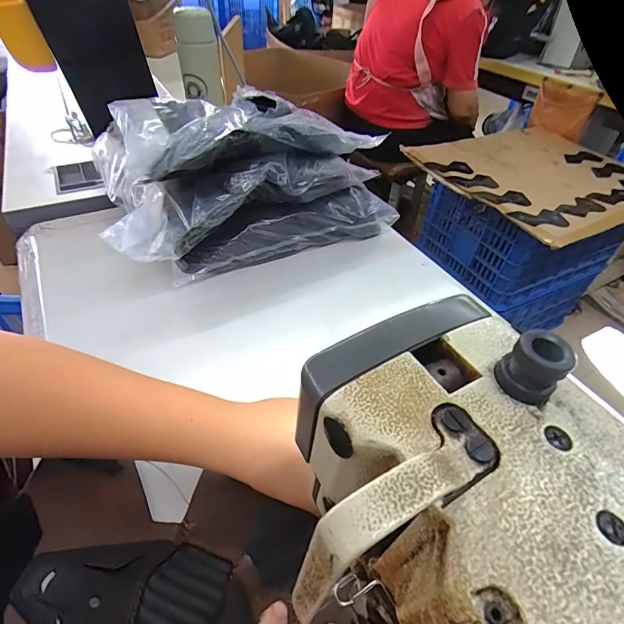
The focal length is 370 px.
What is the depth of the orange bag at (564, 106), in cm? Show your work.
Endpoints: (535, 99), (590, 117)
Real span ≈ 20.9 cm
Span in the image = sqrt((590 - 535)^2 + (117 - 99)^2) = 58 px
Distance from the camera = focal length * real span / span in the image = 370 * 20.9 / 58 = 133.3 cm
